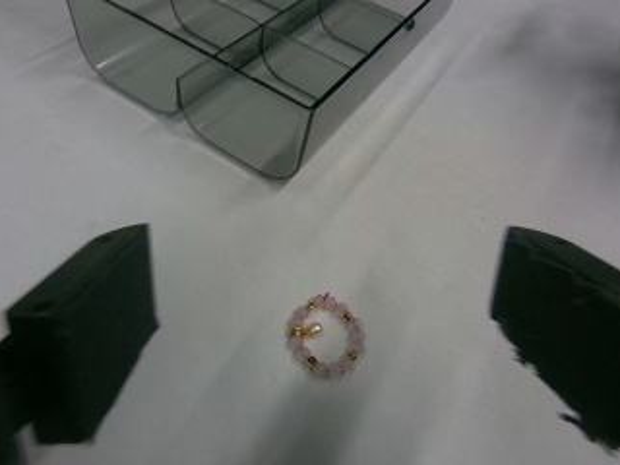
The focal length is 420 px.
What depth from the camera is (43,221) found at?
15.1 centimetres

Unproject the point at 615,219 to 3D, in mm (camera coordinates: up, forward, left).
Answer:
(6, 211, -147)

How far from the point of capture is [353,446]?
0.426 ft

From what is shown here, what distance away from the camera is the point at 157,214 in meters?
0.163

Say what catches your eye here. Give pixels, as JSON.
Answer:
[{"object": "clear grey compartment box", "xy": [262, 66]}]

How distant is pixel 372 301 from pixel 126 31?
0.144 metres

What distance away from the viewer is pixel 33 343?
0.061m

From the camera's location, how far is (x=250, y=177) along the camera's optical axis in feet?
0.599

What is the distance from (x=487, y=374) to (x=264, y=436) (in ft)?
0.268

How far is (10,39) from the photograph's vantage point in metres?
0.204

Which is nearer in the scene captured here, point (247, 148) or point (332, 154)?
point (247, 148)

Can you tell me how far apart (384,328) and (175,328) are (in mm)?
74

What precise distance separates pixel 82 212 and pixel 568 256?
15.6 centimetres

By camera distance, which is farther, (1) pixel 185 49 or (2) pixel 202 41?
(2) pixel 202 41

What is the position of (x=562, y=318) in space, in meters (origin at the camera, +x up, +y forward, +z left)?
(-0.016, 0.079, -0.046)

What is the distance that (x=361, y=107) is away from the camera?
22.4 centimetres

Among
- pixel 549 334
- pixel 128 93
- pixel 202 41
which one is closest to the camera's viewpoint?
pixel 549 334

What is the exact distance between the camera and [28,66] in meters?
0.195
